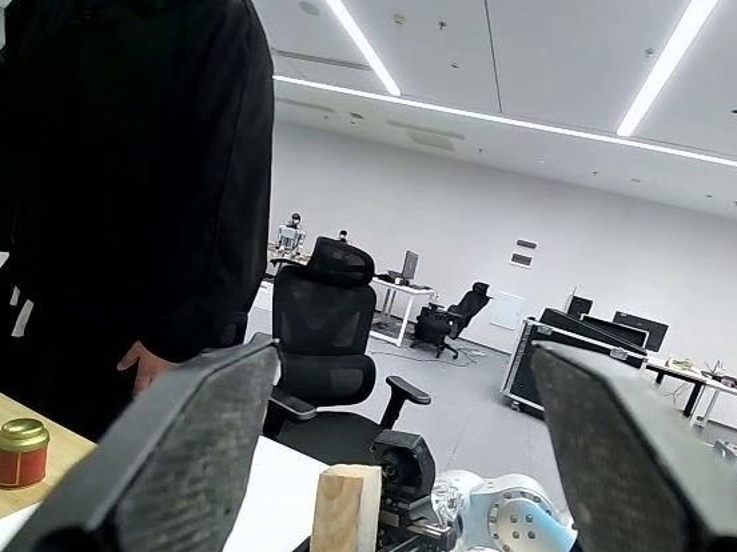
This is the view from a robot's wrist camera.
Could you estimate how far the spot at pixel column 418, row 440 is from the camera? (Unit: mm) 378mm
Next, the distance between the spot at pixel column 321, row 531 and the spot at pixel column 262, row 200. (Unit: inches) 21.3in
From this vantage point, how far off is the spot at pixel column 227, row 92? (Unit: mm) 656mm
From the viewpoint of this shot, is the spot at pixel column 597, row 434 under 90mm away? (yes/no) yes
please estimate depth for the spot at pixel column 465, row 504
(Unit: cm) 35.9cm
